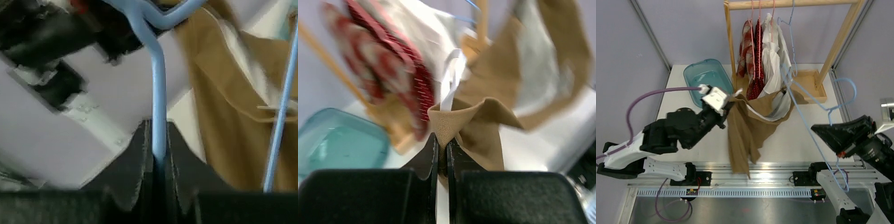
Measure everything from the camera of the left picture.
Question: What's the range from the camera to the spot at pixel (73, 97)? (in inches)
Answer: 27

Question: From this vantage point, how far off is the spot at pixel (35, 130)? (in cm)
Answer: 92

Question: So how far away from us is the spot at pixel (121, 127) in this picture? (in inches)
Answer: 42

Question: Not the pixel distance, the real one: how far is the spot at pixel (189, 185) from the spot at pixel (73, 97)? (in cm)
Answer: 63

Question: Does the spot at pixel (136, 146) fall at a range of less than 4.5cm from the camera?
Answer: no

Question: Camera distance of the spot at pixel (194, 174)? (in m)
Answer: 0.08

